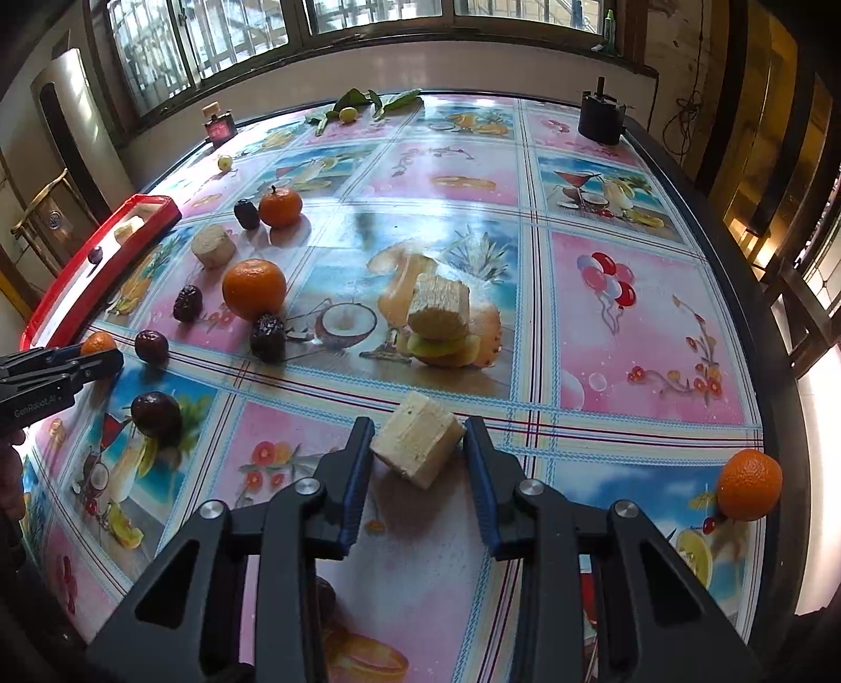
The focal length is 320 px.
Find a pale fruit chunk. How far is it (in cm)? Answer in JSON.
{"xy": [417, 447], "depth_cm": 9.9}
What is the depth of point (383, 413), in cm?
13.3
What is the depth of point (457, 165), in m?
0.249
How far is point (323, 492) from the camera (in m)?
0.073
